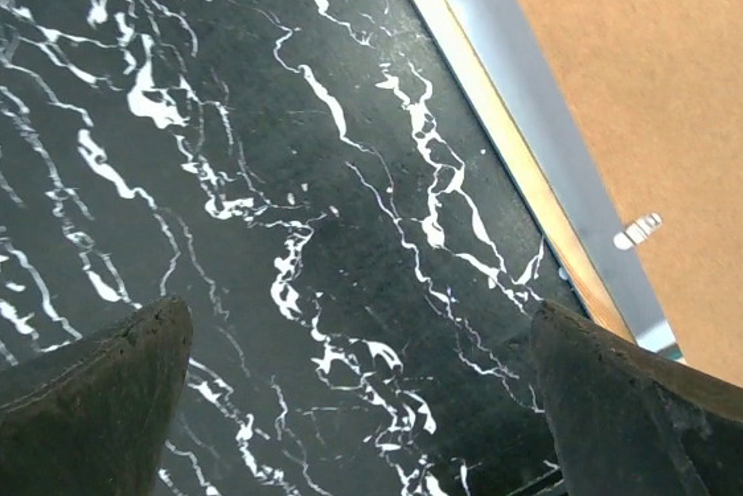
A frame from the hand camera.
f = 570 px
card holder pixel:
Card holder not found
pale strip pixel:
<538, 115>
